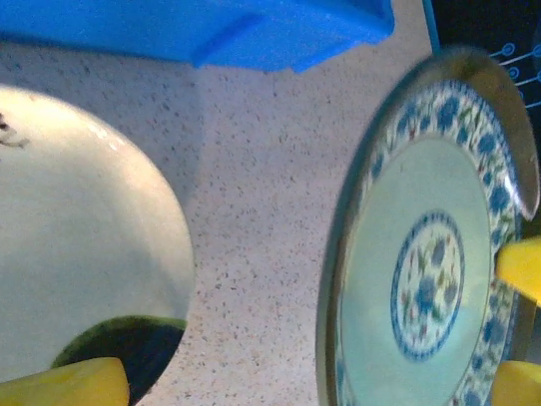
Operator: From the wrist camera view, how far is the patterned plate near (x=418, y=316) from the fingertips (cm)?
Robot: approx. 6.3 centimetres
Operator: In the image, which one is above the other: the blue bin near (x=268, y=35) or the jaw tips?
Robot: the blue bin near (x=268, y=35)
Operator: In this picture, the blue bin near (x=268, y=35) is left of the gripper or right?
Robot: left
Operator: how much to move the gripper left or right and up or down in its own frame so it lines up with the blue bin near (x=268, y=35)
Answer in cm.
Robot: left: 2.4 centimetres, then up: 7.6 centimetres
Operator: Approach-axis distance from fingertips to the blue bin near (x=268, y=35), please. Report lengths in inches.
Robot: approx. 7.0 inches
